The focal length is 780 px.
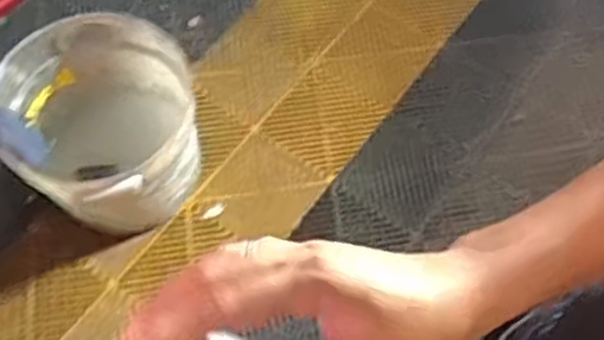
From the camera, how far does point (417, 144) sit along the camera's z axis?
1534mm

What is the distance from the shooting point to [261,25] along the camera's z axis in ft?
5.472

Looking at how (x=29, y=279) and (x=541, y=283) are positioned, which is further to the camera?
(x=29, y=279)

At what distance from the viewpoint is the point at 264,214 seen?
1492 mm

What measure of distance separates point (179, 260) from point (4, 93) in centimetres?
40.9

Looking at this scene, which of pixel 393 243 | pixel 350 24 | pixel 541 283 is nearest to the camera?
pixel 541 283

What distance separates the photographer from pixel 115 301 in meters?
1.420

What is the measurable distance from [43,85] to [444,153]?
2.378 ft

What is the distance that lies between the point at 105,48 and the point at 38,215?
1.097 ft

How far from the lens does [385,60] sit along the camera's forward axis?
1.599 m

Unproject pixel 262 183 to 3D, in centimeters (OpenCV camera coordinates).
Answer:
(-7.1, 2.5, 151.2)

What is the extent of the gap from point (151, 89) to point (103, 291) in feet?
1.201

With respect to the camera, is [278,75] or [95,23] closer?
[95,23]

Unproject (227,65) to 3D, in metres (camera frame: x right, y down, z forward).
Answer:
(-0.149, -0.212, 1.615)

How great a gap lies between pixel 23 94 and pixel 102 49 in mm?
149

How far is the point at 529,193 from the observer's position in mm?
1472

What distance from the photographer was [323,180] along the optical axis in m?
1.523

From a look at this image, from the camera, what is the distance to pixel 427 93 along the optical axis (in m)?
1.580

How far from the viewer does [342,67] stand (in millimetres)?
1603

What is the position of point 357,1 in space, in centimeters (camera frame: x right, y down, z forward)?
(12.1, -36.4, 167.4)

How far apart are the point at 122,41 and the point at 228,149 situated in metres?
0.291

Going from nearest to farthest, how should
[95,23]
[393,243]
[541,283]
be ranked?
[541,283]
[95,23]
[393,243]

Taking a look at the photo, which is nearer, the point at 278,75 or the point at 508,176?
the point at 508,176
